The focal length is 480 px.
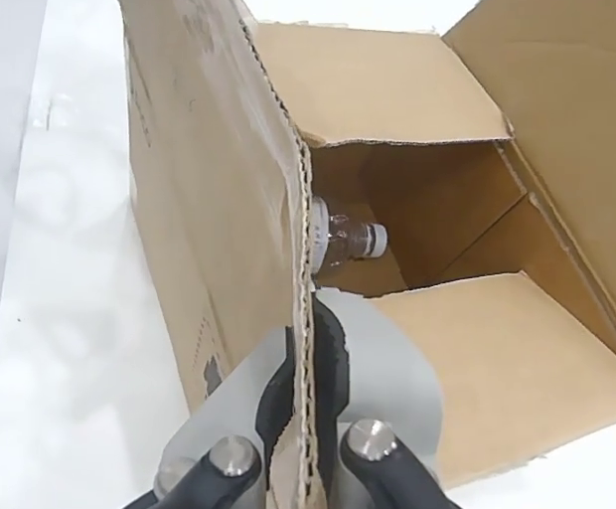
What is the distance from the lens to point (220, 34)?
0.486 feet

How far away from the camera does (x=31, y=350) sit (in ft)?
1.11

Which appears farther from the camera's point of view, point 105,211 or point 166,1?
point 105,211

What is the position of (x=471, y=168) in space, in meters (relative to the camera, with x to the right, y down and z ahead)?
(0.119, -0.063, 0.372)

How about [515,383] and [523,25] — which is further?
[523,25]

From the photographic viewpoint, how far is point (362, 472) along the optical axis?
0.242 feet

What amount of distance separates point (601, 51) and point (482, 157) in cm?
9.5

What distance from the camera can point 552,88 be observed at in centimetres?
32.7

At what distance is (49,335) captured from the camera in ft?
1.15

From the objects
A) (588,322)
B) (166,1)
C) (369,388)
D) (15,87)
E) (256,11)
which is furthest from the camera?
(15,87)

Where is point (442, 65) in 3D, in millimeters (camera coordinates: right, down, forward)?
(92, -132, 361)

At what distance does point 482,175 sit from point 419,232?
0.09m

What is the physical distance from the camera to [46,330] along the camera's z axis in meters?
0.35

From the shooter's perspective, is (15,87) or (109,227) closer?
(109,227)

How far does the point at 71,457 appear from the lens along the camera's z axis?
0.31m

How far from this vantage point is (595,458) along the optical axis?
439 millimetres

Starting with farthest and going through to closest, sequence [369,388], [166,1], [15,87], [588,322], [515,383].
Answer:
[15,87]
[588,322]
[515,383]
[166,1]
[369,388]

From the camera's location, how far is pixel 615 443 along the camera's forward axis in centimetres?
45.4

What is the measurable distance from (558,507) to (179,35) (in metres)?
0.47

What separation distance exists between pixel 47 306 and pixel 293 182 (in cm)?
31.2

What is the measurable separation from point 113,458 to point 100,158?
263 mm

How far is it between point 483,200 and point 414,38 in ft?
0.42

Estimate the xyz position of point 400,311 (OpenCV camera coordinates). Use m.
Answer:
(0.051, 0.035, 0.280)
